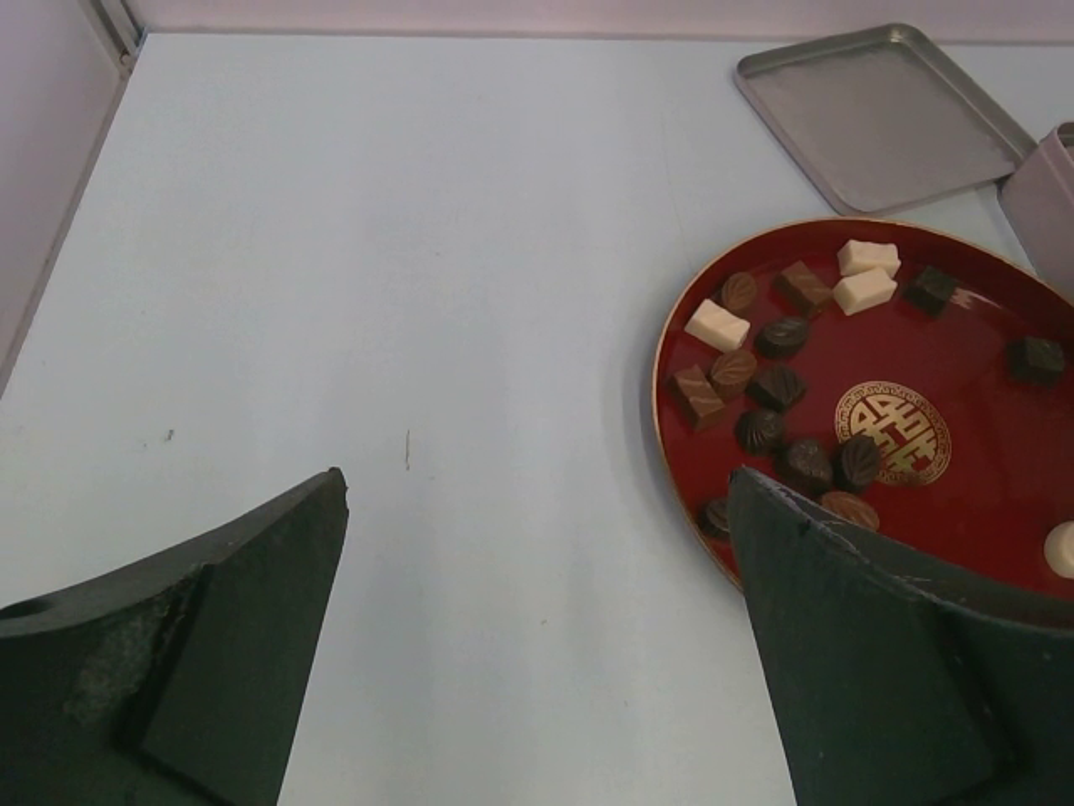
[request] If the red plate seen at 923,378 were pushed to the right in the image, would it end up nearer the photo's centre?
Options: yes | no
[reply] no
[request] In normalised coordinates running from -1 at the right edge to +1 at the left edge, is the white cube seen at 860,256's horizontal coordinate positive or negative?
Options: positive | negative
[reply] negative
